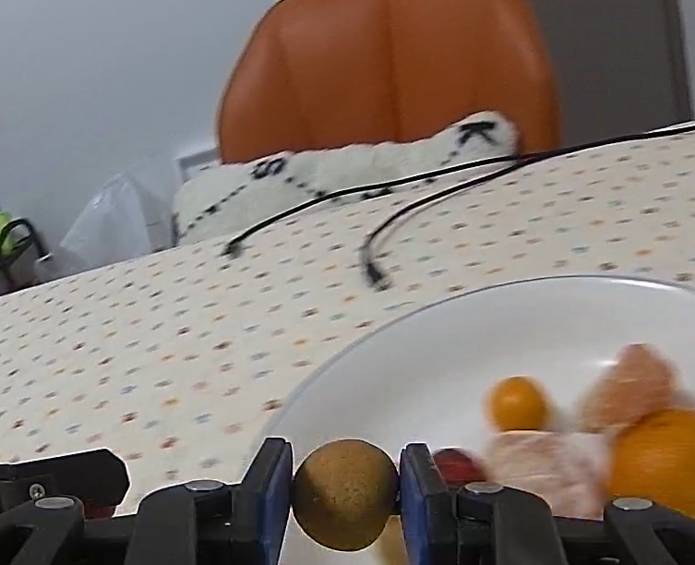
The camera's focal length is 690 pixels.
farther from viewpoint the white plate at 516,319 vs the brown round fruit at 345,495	the white plate
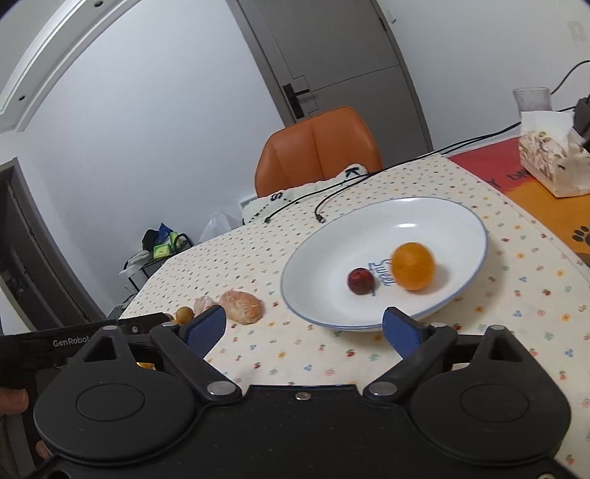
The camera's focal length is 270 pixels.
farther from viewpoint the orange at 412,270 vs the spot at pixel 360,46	the spot at pixel 360,46
